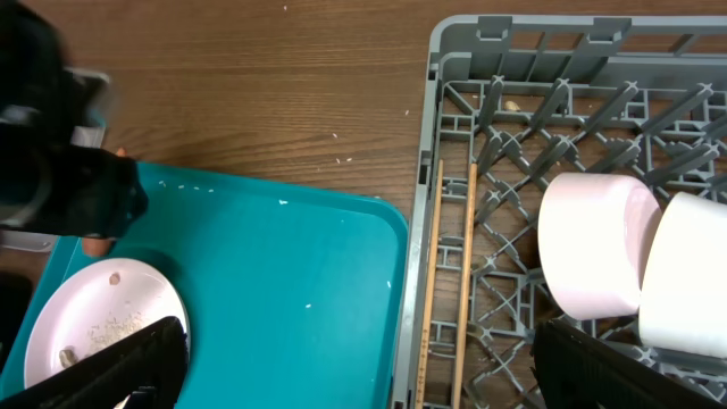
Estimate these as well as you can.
Question: Please report the distance between the lens and the plate at (x=117, y=295). (Unit: cm)
Answer: 41.3 cm.

Question: Should the end effector go left or right so it's aligned with the plate at (x=117, y=295)?
Answer: Left.

